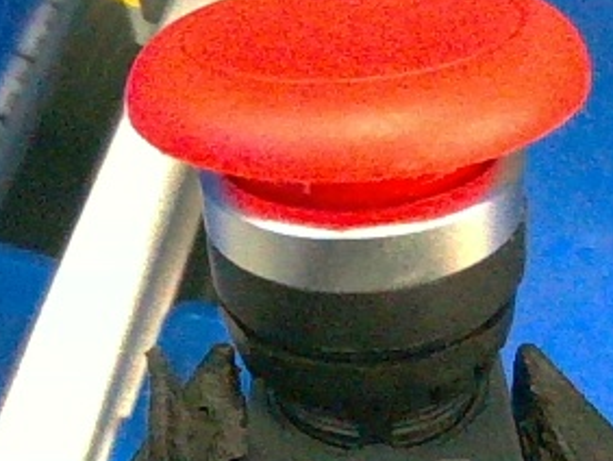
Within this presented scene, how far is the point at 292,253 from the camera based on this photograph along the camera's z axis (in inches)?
2.88

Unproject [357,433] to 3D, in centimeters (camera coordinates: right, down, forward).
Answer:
(0.5, 1.9, 8.2)

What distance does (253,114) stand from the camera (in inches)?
2.64

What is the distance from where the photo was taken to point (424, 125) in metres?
0.07

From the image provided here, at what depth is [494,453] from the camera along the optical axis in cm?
8.2

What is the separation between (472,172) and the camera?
74 mm

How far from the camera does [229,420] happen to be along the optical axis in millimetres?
82

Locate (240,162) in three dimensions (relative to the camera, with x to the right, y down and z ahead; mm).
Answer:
(-5, -5, 68)

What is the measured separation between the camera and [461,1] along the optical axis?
0.264 feet

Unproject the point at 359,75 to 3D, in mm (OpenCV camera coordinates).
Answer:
(4, -13, 69)

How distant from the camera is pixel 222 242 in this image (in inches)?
3.10

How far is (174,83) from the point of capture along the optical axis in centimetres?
7.2
